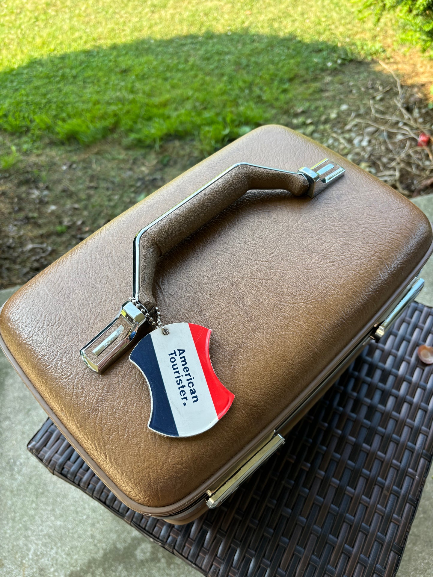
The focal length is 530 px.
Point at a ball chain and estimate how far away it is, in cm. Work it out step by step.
Location: (149, 317)
Opposite edges: (131, 297), (168, 333)
Apparent span = √((168 - 131)² + (333 - 297)²) = 52 px
Actual span ≈ 3.6 cm
Depth = focal length · actual span / apparent span = 530 · 3.6 / 52 = 36.7 cm
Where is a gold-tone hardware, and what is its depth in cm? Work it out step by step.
Location: (244, 471)
Opposite edges: (208, 506), (283, 437)
Apparent span = √((283 - 208)² + (506 - 437)²) = 102 px
Actual span ≈ 7.3 cm
Depth = focal length · actual span / apparent span = 530 · 7.3 / 102 = 37.9 cm
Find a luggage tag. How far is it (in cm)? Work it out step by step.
Location: (180, 378)
Opposite edges: (157, 308), (197, 434)
Apparent span = √((197 - 157)² + (434 - 308)²) = 132 px
Actual span ≈ 8.9 cm
Depth = focal length · actual span / apparent span = 530 · 8.9 / 132 = 35.7 cm
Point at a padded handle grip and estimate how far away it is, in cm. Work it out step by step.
Location: (201, 214)
Opposite edges: (135, 263), (299, 173)
Apparent span = √((299 - 135)² + (263 - 173)²) = 187 px
Actual span ≈ 14.7 cm
Depth = focal length · actual span / apparent span = 530 · 14.7 / 187 = 41.7 cm
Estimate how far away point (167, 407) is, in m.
0.350
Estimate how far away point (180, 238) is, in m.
0.410
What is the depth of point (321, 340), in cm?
38.5
